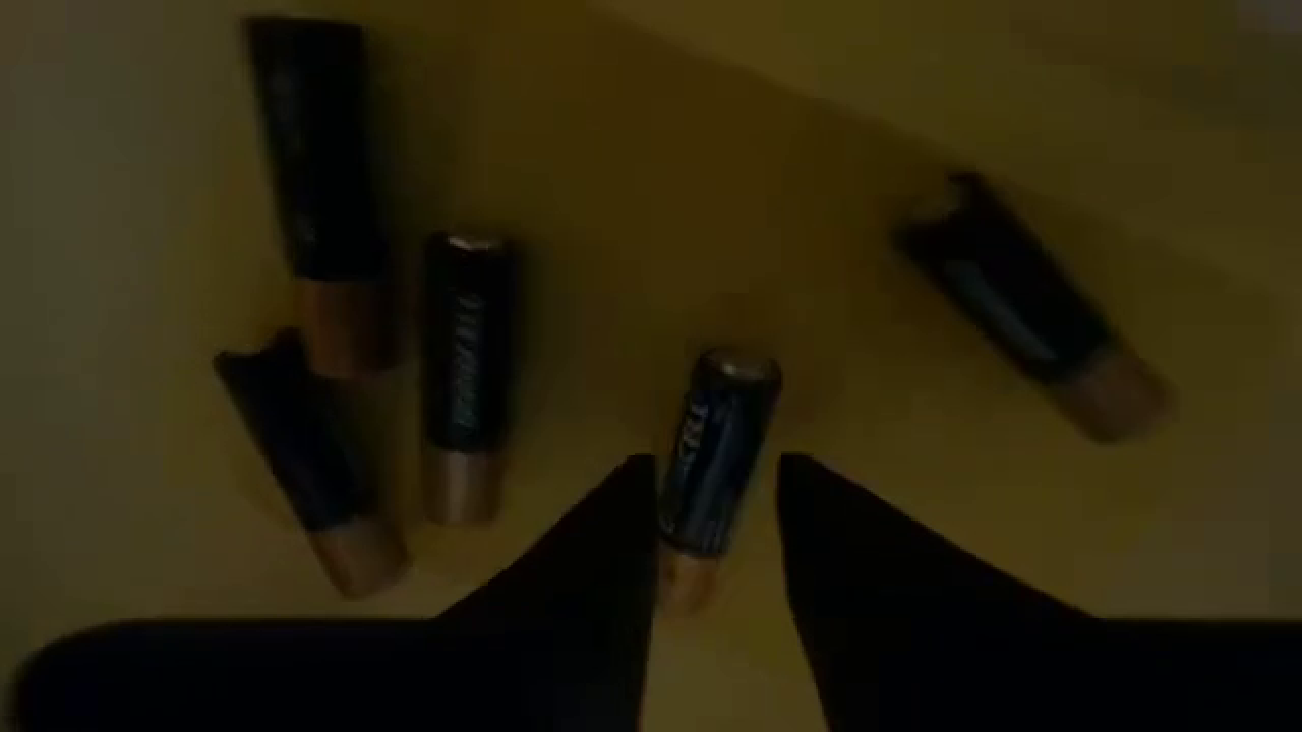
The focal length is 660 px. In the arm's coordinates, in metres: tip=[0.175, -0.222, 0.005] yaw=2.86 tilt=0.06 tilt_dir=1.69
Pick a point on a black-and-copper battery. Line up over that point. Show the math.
Black-and-copper battery: at (708, 472)
Going straight down, the gripper lands at: (716, 486)
Error right in the picture ≈ -0.002 m
Error up in the picture ≈ 0.004 m
Picture right, in the arm's axes = (cos(yaw), sin(yaw)) = (cos(2.86), sin(2.86)) = (-0.961, 0.278)
Picture up, in the arm's axes = (-sin(yaw), cos(yaw)) = (-0.278, -0.961)
Move = error right × picture right + error up × picture up = -0.002 × (-0.961, 0.278) + 0.004 × (-0.278, -0.961) = (0.001, -0.004) m
New position = tip + move = (0.175, -0.222) + (0.001, -0.004) = (0.176, -0.226) m
Length of the move = √(0.001² + (-0.004)²) = 0.004 m
Lined up to begin with (within 0.02 m)? 0.004 < 0.02, so yes
